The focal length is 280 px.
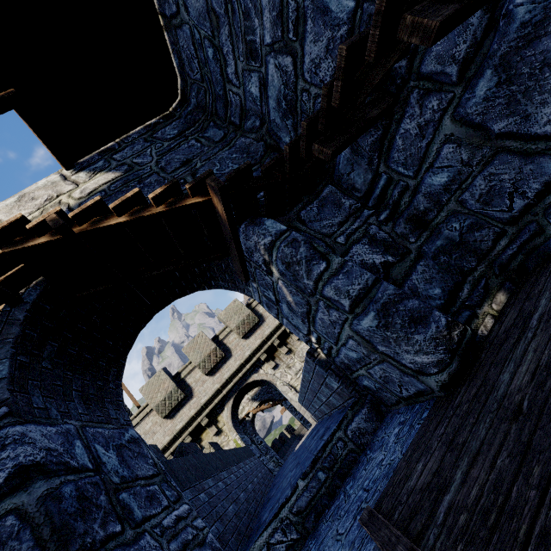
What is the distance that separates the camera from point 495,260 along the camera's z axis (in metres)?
3.00

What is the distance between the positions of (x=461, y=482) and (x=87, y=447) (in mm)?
3434

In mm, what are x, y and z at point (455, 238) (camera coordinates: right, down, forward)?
(2065, -419, 3154)

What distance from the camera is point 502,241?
289 cm

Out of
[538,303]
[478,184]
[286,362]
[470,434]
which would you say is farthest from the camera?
[286,362]

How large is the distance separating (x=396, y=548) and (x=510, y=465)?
86 cm

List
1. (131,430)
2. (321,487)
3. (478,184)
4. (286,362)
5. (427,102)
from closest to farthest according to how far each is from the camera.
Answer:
1. (427,102)
2. (478,184)
3. (321,487)
4. (131,430)
5. (286,362)

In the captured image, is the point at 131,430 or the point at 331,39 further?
the point at 131,430

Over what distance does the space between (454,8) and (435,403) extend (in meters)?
3.01

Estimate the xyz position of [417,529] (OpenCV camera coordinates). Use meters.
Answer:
(0.85, 1.51, 1.65)

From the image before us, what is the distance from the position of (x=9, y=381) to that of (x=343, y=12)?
15.4ft

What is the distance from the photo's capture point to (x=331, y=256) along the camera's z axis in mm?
3016

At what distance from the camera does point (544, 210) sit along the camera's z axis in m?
2.47

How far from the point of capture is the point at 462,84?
2273 millimetres

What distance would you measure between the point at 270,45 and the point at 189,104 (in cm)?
234

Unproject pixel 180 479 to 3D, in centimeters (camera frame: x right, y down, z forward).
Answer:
(-147, 314, 425)

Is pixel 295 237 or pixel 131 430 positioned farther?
pixel 131 430

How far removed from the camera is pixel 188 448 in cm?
802

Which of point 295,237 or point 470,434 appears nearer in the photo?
point 470,434

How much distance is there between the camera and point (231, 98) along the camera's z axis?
14.2ft

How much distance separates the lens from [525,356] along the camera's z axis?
186 centimetres

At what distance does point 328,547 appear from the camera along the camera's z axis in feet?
8.87

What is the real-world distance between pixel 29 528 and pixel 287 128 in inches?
188
